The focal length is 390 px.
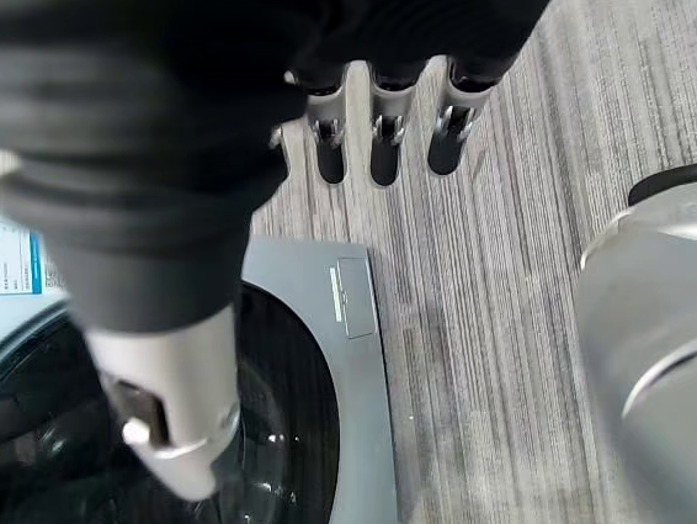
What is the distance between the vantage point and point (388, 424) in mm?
651

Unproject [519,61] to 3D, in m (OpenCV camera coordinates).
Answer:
(0.261, -0.307, 0.607)

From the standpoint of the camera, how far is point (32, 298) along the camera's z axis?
0.298 m

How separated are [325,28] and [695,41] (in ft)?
2.191

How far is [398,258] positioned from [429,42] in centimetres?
63.0

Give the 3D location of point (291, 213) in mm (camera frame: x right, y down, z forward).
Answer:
(-122, -103, 828)

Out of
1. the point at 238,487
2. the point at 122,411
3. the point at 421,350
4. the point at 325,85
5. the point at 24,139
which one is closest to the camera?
the point at 24,139

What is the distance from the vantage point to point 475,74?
108mm

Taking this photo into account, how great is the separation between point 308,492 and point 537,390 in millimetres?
365

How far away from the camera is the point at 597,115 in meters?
0.553

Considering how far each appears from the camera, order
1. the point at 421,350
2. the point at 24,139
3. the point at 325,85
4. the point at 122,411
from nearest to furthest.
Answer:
the point at 24,139
the point at 122,411
the point at 325,85
the point at 421,350

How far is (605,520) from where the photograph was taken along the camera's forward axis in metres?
0.542

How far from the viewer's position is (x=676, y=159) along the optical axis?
1.662 feet

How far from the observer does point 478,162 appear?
634 millimetres

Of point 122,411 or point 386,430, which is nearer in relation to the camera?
point 122,411

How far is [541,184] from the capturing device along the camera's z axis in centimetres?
58.8

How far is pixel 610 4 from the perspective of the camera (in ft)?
1.790

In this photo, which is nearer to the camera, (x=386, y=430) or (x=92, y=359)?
(x=92, y=359)

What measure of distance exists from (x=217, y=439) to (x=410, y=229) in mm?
633

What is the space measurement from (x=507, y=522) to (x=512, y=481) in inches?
2.62

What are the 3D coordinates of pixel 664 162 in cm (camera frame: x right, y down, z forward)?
(41.1, -12.9, 51.3)

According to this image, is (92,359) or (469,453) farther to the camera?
(469,453)

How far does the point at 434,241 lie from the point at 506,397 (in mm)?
275
